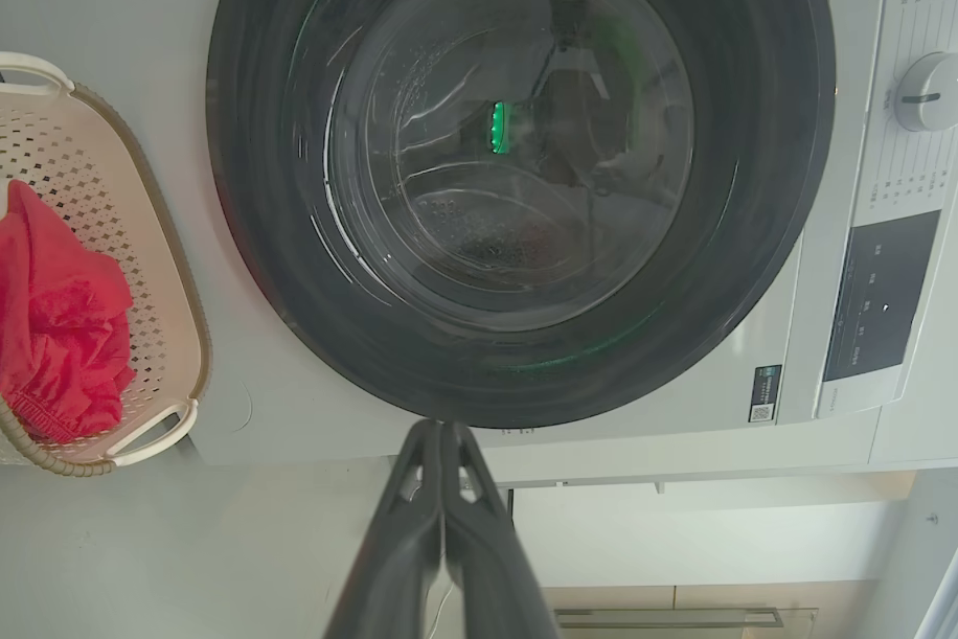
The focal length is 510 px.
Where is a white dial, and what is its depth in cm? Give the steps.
Pixel: (936, 88)
Endpoints: (936, 52), (936, 131)
Apparent size = 131 - 52 = 79 px
True size ≈ 5.0 cm
Distance from the camera = focal length * true size / apparent size = 510 * 5.0 / 79 = 32.3 cm
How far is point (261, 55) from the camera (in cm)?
34.3
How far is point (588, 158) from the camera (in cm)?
40.3
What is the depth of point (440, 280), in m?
0.450
